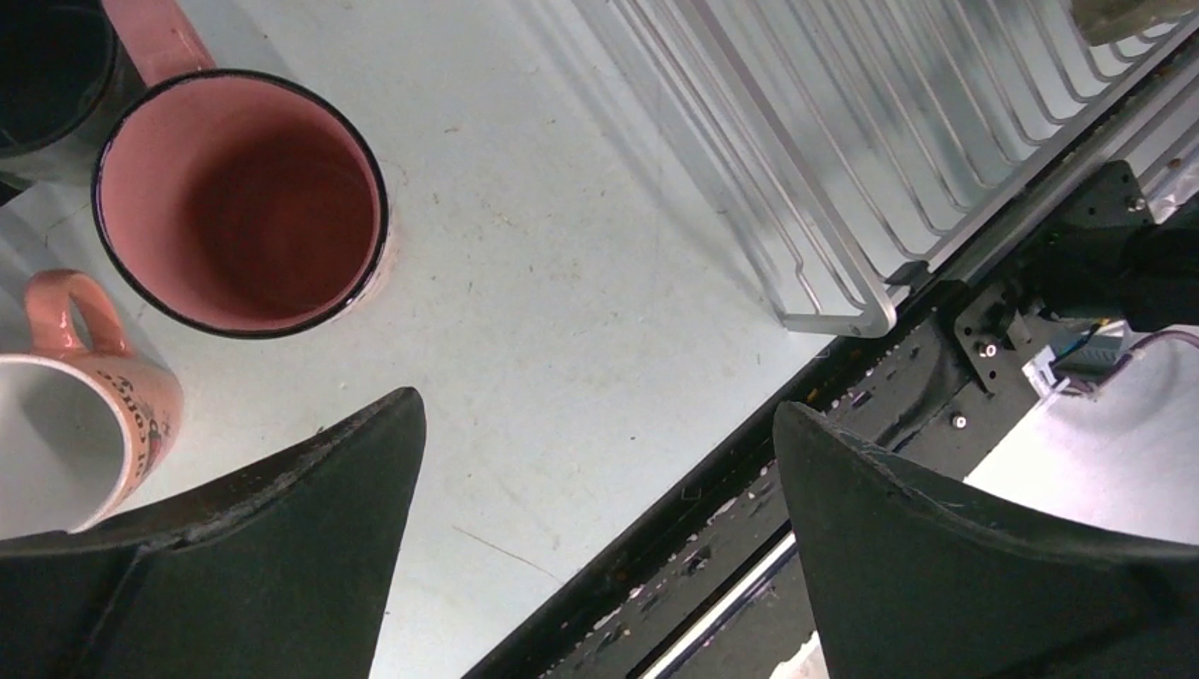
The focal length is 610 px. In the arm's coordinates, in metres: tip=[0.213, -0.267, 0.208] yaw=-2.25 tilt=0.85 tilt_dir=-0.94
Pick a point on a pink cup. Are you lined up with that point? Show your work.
Pink cup: at (239, 194)
Spot straight below the gripper: (497, 352)
Gap right in the image ≈ -0.124 m
Gap up in the image ≈ 0.081 m
Image right, in the arm's axes = (cos(yaw), sin(yaw)) = (cos(-2.25), sin(-2.25)) = (-0.628, -0.778)
Image up, in the arm's axes = (-sin(yaw), cos(yaw)) = (0.778, -0.628)
Move = gap right × image right + gap up × image up = -0.124 × (-0.628, -0.778) + 0.081 × (0.778, -0.628) = (0.141, 0.046) m
Target = tip + move = (0.213, -0.267) + (0.141, 0.046) = (0.354, -0.221) m
Distance to move = √(0.141² + 0.046²) = 0.148 m
Lined up (within 0.02 m)? 0.148 ≥ 0.02, so no
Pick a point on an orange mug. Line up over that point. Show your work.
Orange mug: at (64, 409)
Spot straight below the gripper: (497, 352)
Gap right in the image ≈ -0.198 m
Gap up in the image ≈ -0.019 m
Image right, in the arm's axes = (cos(yaw), sin(yaw)) = (cos(-2.25), sin(-2.25)) = (-0.628, -0.778)
Image up, in the arm's axes = (-sin(yaw), cos(yaw)) = (0.778, -0.628)
Move = gap right × image right + gap up × image up = -0.198 × (-0.628, -0.778) + (-0.019) × (0.778, -0.628) = (0.110, 0.166) m
Target = tip + move = (0.213, -0.267) + (0.110, 0.166) = (0.323, -0.101) m
Distance to move = √(0.110² + 0.166²) = 0.199 m
Lined up already (within 0.02 m)? 0.199 ≥ 0.02, so no
